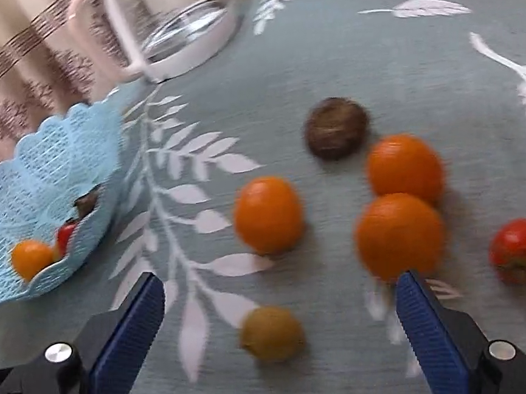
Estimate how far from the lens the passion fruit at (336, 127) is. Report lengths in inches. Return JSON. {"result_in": 8.7}
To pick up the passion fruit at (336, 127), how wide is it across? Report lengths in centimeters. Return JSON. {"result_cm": 4.1}
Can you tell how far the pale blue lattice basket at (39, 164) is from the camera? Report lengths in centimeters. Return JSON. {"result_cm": 35.1}
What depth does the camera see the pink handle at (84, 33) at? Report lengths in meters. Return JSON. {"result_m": 0.367}
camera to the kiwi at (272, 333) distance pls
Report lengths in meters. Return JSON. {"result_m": 0.150}
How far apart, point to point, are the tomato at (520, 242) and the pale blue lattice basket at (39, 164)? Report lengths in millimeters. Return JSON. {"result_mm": 426}
